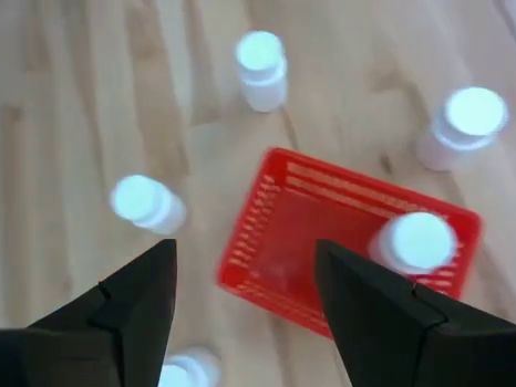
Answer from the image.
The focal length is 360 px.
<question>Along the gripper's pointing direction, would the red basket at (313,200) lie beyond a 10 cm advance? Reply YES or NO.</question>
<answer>YES</answer>
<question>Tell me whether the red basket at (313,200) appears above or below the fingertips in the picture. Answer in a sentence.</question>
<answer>In the picture, the red basket at (313,200) is above the fingertips.</answer>
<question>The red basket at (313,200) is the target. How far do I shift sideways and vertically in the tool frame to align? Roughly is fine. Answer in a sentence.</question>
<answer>The in-plane displacement from the gripper axis to the red basket at (313,200) amounts to 7 cm right and 6 cm down.</answer>
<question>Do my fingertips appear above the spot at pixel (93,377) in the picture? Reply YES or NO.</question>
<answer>YES.</answer>
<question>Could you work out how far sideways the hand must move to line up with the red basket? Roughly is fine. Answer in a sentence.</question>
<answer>I need to move sideways to line up with the red basket, and the move is 7 cm right.</answer>
